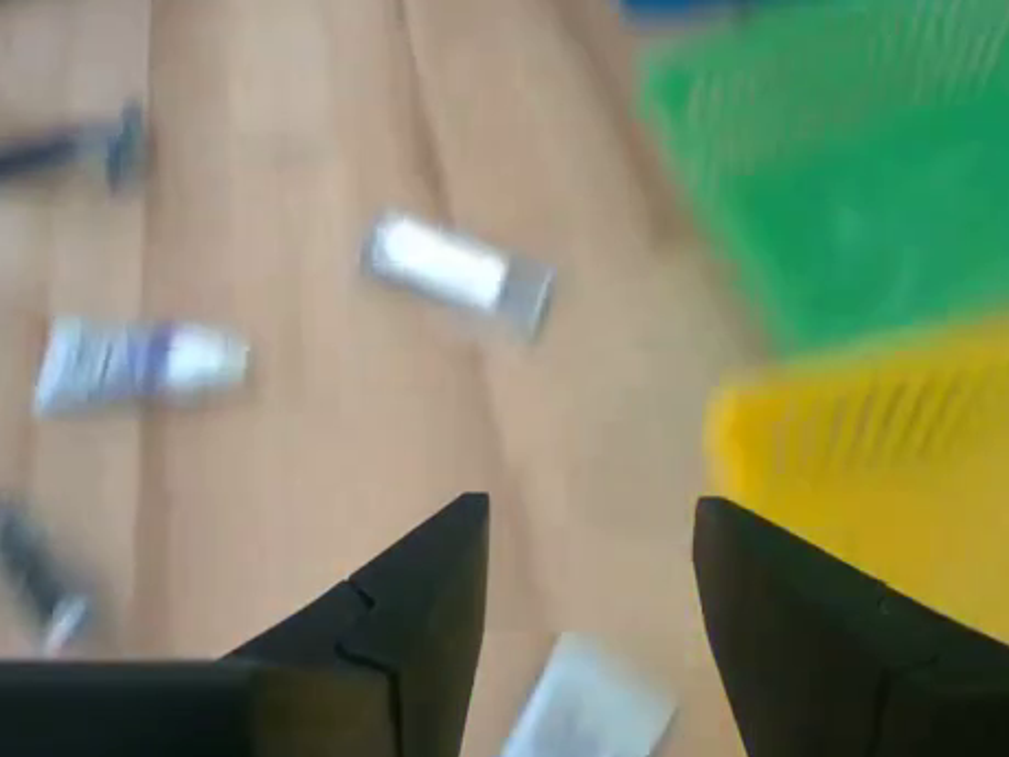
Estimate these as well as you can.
direct distance the toothpaste tube @ <112, 363>–the foil tube @ <424, 260> - 0.131 metres.
